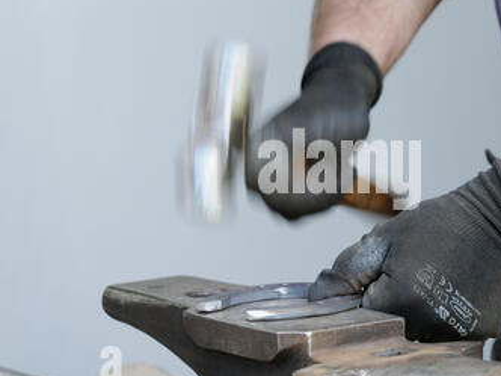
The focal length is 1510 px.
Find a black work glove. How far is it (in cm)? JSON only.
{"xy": [442, 261], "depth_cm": 112.8}
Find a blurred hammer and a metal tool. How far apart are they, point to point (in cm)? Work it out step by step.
Blurred hammer: at (231, 135), depth ≈ 124.7 cm
Metal tool: at (308, 349), depth ≈ 104.4 cm
Gap across the image ≈ 17.0 cm
Depth gap = 124.7 - 104.4 = 20.3 cm
Straight-line distance = sqrt(gap across the image^2 + depth gap^2) = sqrt(17.0^2 + 20.3^2) = 26.5 cm
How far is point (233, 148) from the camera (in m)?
1.243
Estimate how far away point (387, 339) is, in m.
1.091
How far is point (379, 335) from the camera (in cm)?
108.9
